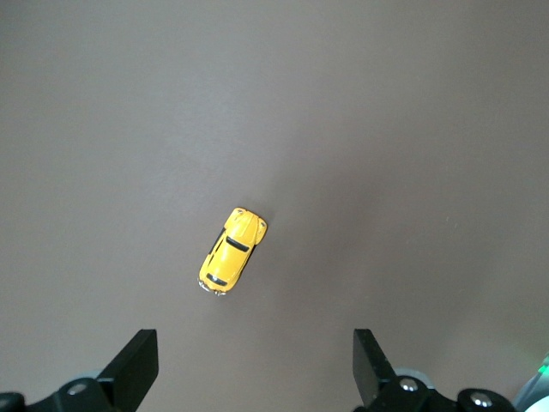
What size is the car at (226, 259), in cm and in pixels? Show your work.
True span ≈ 11.2 cm
Edge pixels: (208, 290), (254, 213)
Apparent span = √((254 - 208)² + (290 - 213)²) = 90 px
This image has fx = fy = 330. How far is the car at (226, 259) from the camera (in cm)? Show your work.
Distance = focal length × true span / apparent span = 330 × 11.2 / 90 = 41.1 cm
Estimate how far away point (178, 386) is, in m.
0.435
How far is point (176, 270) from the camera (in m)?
0.416
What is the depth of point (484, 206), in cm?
43.6
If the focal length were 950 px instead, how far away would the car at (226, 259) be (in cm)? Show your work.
Distance = focal length × true span / apparent span = 950 × 11.2 / 90 = 118.2 cm
